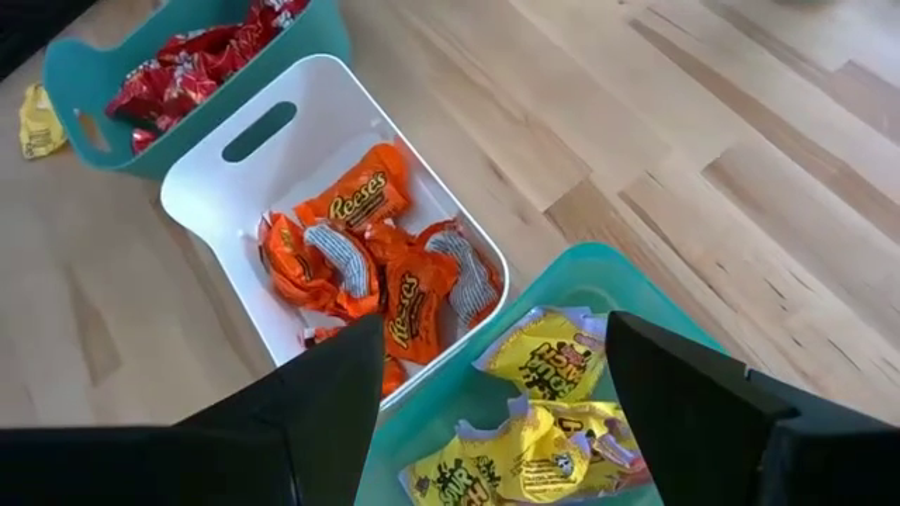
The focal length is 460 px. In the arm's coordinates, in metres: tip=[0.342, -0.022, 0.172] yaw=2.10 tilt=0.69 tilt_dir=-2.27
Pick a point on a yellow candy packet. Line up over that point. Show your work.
Yellow candy packet: at (549, 353)
Where the gripper would land: (551, 361)
Error right in the image ≈ 0.000 m
Error up in the image ≈ 0.004 m
Image right, in the arm's axes = (cos(yaw), sin(yaw)) = (cos(2.10), sin(2.10)) = (-0.505, 0.863)
Image up, in the arm's axes = (-sin(yaw), cos(yaw)) = (-0.863, -0.505)
Move = error right × image right + error up × image up = 0.000 × (-0.505, 0.863) + 0.004 × (-0.863, -0.505) = (-0.003, -0.002) m
Target = tip + move = (0.342, -0.022) + (-0.003, -0.002) = (0.339, -0.024) m
Distance to move = √((-0.003)² + (-0.002)²) = 0.004 m
Lined up before moving (within 0.02 m)? 0.004 < 0.02, so yes
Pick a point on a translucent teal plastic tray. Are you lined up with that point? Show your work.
Translucent teal plastic tray: at (592, 279)
Where the gripper would land: (551, 361)
Error right in the image ≈ 0.025 m
Error up in the image ≈ 0.047 m
Image right, in the arm's axes = (cos(yaw), sin(yaw)) = (cos(2.10), sin(2.10)) = (-0.505, 0.863)
Image up, in the arm's axes = (-sin(yaw), cos(yaw)) = (-0.863, -0.505)
Move = error right × image right + error up × image up = 0.025 × (-0.505, 0.863) + 0.047 × (-0.863, -0.505) = (-0.053, -0.002) m
Target = tip + move = (0.342, -0.022) + (-0.053, -0.002) = (0.289, -0.024) m
Distance to move = √((-0.053)² + (-0.002)²) = 0.053 m
Lined up (within 0.02 m)? 0.053 ≥ 0.02, so no
